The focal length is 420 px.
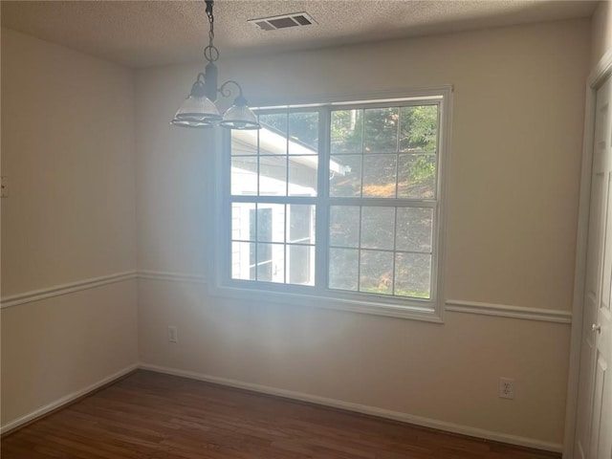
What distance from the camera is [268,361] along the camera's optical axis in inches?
128

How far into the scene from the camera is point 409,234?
2893 mm

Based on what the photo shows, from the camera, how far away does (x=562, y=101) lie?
243 centimetres

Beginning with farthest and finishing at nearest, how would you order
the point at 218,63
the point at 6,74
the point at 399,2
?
the point at 218,63 > the point at 6,74 > the point at 399,2

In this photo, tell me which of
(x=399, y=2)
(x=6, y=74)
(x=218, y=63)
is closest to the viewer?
(x=399, y=2)

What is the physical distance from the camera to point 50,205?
2908 mm

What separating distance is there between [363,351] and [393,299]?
42cm

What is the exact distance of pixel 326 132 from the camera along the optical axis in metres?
3.07

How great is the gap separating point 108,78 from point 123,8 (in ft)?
3.72

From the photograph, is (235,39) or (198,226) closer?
(235,39)

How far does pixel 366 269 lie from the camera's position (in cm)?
303

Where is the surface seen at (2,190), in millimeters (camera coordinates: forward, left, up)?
(2602, 1867, 238)

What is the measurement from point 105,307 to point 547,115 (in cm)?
340

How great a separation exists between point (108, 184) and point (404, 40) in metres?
2.44

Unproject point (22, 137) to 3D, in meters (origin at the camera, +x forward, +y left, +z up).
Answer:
(2.72, 1.82, 0.59)

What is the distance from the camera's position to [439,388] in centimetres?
279

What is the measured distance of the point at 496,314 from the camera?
262 cm

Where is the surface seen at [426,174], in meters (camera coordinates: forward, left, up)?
(2.84, -0.81, 0.37)

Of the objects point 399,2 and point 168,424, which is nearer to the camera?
point 399,2

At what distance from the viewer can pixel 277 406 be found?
306 cm

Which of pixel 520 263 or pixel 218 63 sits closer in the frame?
pixel 520 263

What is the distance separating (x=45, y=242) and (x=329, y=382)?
221cm

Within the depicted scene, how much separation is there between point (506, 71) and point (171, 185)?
256cm
